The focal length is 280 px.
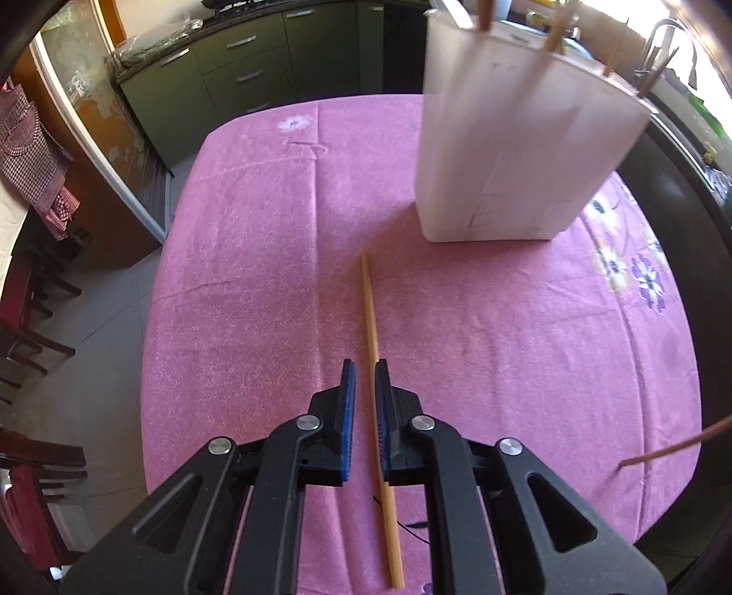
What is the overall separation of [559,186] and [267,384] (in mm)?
234

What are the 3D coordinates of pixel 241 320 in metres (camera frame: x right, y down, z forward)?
(-0.087, 0.014, 0.188)

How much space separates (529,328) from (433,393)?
0.087 metres

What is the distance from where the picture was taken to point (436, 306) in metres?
0.189

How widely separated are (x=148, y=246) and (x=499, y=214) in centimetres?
141.3

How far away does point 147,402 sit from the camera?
16.1 centimetres

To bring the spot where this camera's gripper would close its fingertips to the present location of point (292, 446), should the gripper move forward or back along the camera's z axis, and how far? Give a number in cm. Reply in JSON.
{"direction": "back", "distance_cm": 6.3}

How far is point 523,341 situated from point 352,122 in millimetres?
287

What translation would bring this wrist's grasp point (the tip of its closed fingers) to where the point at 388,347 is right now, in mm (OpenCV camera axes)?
(16, -4, 48)

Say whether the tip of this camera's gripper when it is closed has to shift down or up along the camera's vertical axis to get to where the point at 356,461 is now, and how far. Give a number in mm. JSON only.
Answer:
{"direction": "down", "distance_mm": 63}

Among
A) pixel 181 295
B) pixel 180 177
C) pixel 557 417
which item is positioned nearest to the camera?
pixel 557 417

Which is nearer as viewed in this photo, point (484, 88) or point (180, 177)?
point (484, 88)

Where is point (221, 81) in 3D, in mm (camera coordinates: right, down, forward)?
(-735, -1129, 986)

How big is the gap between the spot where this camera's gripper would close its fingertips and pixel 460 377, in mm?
75

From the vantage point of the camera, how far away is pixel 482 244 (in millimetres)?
208

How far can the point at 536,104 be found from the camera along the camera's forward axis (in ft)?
0.289

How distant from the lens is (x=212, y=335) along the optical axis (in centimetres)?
18.4

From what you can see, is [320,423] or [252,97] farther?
[252,97]

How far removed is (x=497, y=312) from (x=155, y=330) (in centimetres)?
26.7

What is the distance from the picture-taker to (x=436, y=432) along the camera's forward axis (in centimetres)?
7.3

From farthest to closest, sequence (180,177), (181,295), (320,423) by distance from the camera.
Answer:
(180,177)
(181,295)
(320,423)

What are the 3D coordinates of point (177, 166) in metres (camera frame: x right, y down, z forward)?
(-1.125, -0.803, 1.286)

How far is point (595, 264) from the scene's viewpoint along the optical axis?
0.200 meters

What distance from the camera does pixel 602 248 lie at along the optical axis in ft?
0.679

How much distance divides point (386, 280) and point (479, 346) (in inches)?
3.11

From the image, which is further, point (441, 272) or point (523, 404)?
point (441, 272)

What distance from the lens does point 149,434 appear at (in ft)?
0.497
